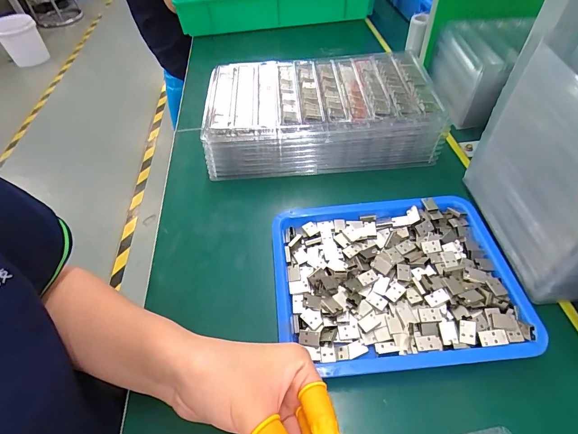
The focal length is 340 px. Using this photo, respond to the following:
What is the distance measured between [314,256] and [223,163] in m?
0.182

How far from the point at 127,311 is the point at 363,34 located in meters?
0.746

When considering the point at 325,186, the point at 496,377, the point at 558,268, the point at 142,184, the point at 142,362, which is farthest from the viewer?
the point at 142,184

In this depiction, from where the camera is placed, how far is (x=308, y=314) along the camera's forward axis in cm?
30.4

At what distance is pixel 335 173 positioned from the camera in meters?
0.447

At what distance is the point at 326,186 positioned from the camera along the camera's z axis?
0.457 m

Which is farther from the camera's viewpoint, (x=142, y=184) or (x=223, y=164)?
(x=142, y=184)

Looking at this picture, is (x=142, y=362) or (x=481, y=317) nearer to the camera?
(x=142, y=362)

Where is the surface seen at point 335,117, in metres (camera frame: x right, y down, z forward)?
(0.058, -0.124, 0.424)

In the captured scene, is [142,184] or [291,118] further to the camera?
[142,184]

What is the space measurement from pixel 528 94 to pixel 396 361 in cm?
27.7

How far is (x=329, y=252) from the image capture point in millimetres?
342

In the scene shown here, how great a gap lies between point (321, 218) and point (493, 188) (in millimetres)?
216

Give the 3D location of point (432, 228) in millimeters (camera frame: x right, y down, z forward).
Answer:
(147, 11, 348)

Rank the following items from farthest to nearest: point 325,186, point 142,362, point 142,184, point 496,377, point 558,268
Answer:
point 142,184 → point 325,186 → point 558,268 → point 496,377 → point 142,362

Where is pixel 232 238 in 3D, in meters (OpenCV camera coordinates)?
(-0.063, 0.024, 0.380)

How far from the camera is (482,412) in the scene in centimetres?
25.5

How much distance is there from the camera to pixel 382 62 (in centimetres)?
47.2

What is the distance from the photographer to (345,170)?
0.444m

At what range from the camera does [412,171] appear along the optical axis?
0.449 metres

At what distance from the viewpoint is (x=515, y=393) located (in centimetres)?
25.8

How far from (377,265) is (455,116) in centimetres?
29.5

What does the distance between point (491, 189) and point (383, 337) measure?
0.791 ft
